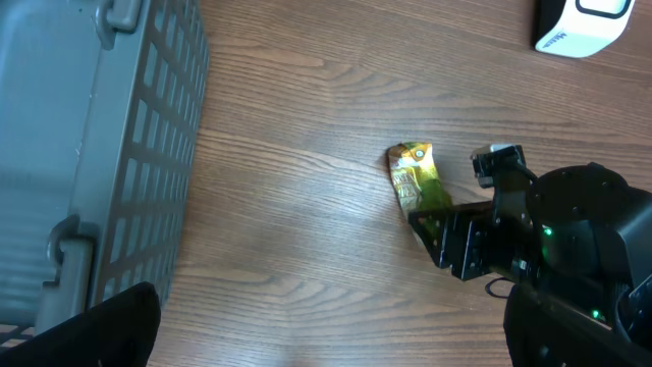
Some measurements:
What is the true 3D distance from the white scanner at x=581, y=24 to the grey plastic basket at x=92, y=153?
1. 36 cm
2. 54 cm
2
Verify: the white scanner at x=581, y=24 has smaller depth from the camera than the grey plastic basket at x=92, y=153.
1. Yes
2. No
2
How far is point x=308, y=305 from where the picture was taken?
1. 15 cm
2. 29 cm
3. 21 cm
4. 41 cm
4
